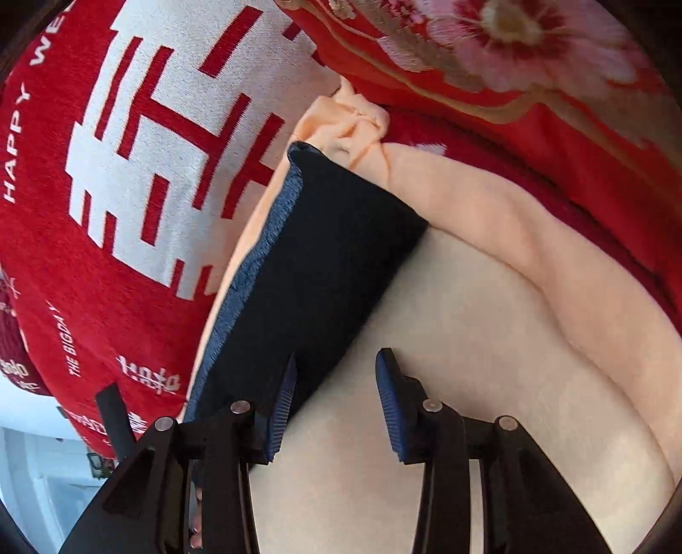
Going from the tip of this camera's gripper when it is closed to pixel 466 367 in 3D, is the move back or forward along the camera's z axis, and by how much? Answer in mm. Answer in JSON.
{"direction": "back", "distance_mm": 39}

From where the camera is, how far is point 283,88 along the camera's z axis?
0.568 ft

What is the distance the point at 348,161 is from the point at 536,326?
0.152m

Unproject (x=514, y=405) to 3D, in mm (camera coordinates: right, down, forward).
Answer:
(64, 41, 71)

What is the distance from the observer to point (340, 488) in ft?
0.403

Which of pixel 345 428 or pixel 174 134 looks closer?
pixel 345 428

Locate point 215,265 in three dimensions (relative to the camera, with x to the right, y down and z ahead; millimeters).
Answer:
(-137, -29, 279)

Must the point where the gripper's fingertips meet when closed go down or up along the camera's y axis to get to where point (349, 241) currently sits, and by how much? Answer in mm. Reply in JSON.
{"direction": "up", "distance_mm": 60}

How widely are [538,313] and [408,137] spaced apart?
0.114m

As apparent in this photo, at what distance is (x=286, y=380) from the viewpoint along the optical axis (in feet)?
0.338

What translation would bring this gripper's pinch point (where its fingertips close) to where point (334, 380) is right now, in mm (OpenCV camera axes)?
(-2, 15, 15)

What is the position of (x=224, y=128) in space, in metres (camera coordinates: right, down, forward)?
(-0.094, -0.139, 0.179)

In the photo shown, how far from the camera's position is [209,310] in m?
0.325

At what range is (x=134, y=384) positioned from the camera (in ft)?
1.400

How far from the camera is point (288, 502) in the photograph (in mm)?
155

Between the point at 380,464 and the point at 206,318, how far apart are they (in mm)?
303

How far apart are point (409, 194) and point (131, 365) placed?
1.635 ft

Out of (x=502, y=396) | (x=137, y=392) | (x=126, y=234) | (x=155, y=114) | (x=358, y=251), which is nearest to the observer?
(x=502, y=396)

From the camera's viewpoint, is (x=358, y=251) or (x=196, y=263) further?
(x=196, y=263)

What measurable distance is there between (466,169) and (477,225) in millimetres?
28

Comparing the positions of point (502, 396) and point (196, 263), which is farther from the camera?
point (196, 263)

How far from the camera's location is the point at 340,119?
187 mm

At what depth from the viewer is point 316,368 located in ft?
0.454

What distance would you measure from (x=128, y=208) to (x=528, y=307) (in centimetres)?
31.5

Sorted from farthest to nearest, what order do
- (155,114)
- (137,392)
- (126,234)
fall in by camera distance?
(137,392) → (126,234) → (155,114)

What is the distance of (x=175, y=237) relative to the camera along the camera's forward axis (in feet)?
0.755

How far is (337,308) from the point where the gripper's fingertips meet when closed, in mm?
28
